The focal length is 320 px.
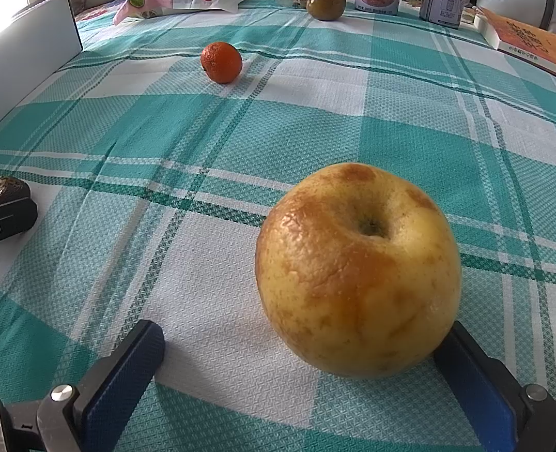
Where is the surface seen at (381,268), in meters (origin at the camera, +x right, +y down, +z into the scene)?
(0.023, 0.010, 0.069)

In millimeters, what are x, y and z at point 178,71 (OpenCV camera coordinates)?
(-88, -135, 246)

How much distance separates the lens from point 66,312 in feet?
0.375

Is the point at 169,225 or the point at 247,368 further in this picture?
the point at 169,225

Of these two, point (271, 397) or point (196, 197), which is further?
point (196, 197)

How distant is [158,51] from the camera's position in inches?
11.21

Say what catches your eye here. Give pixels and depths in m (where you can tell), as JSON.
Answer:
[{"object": "large yellow-orange apple-like fruit", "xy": [357, 267], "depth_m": 0.069}, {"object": "brown fruit", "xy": [3, 190]}, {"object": "book", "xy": [540, 42], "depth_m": 0.297}, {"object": "green-brown round fruit", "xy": [325, 2], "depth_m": 0.302}]

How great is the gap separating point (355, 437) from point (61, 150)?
0.245m

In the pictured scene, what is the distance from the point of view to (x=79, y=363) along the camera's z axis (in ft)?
0.330

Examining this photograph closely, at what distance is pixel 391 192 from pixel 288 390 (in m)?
0.071

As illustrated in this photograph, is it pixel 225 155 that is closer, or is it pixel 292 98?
pixel 225 155

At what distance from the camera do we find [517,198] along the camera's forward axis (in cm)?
14.3

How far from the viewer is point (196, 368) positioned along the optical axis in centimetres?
10.2

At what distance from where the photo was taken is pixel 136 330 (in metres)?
0.096

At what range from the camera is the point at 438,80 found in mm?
227

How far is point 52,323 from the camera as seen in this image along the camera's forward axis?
11.1cm

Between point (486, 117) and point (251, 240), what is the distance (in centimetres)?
19.8

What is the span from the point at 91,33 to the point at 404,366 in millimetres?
618
